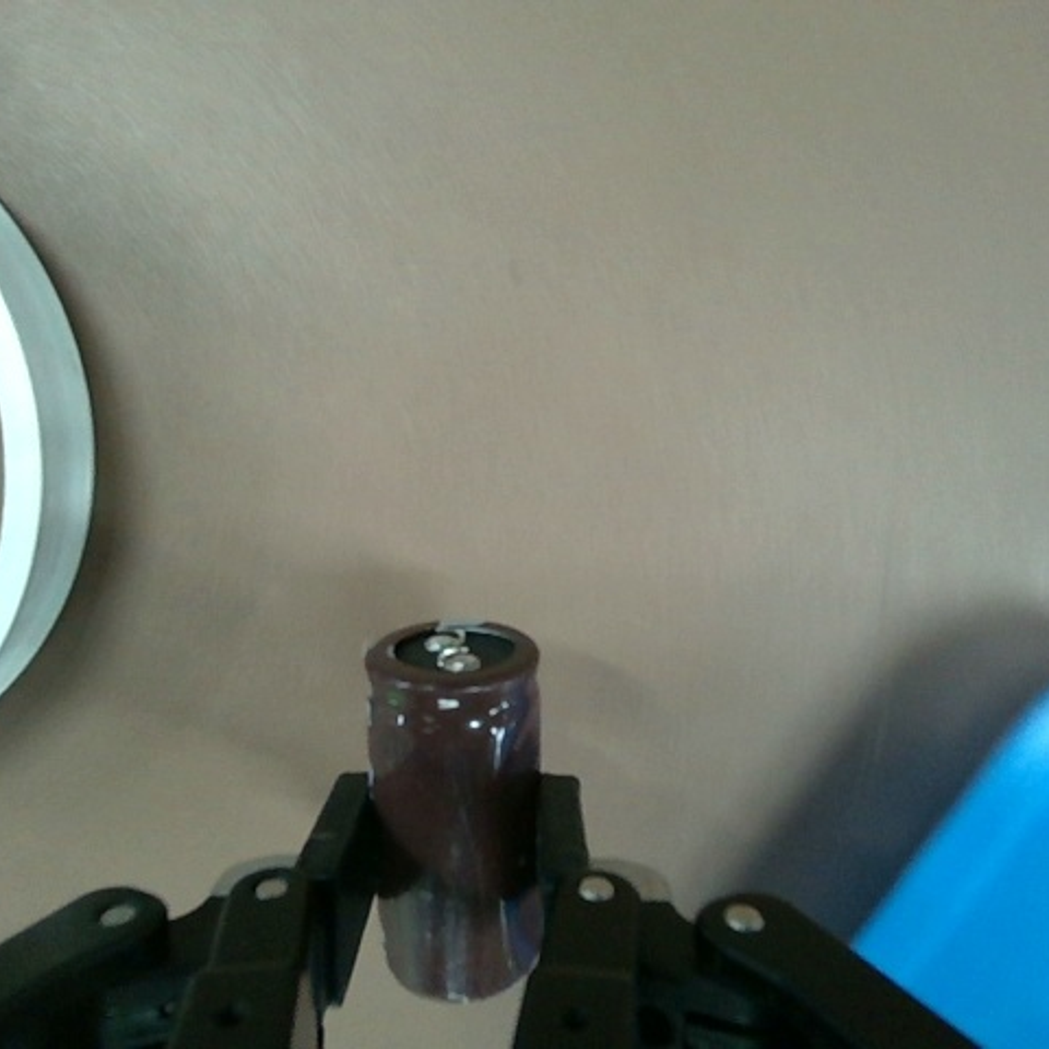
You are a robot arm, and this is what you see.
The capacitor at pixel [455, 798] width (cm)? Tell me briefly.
2.6 centimeters wide.
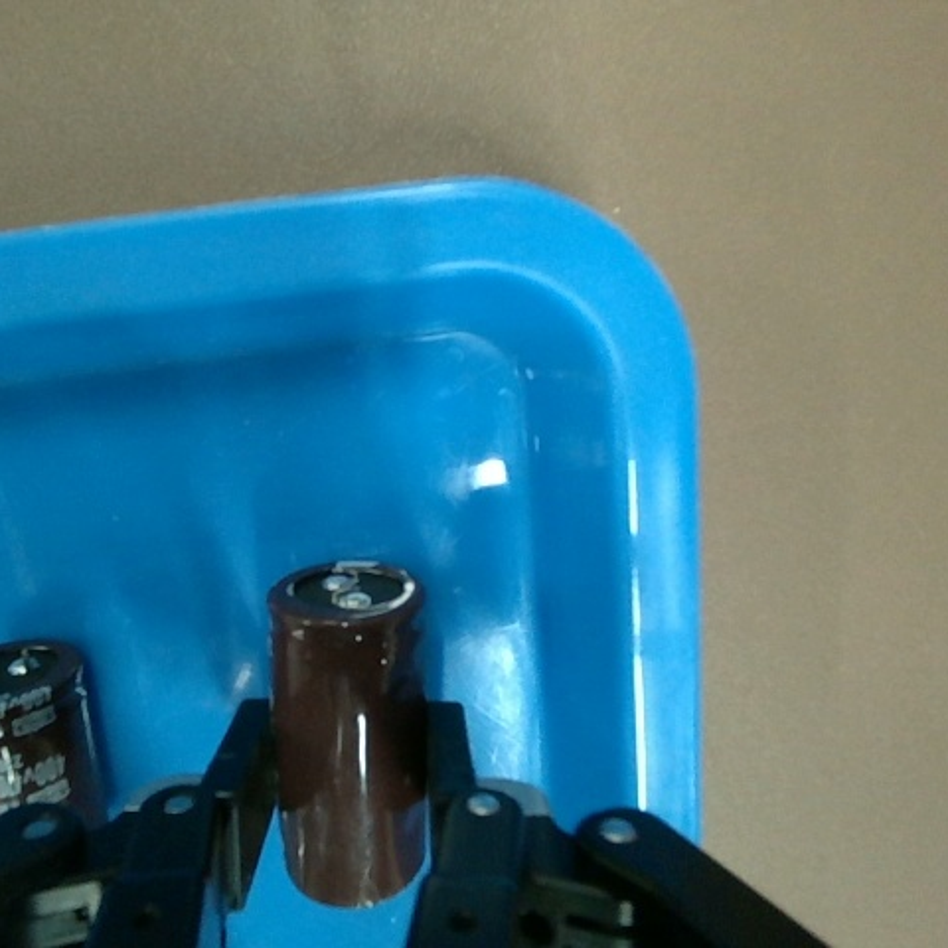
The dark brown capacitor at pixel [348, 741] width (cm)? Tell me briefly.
2.8 centimeters wide.
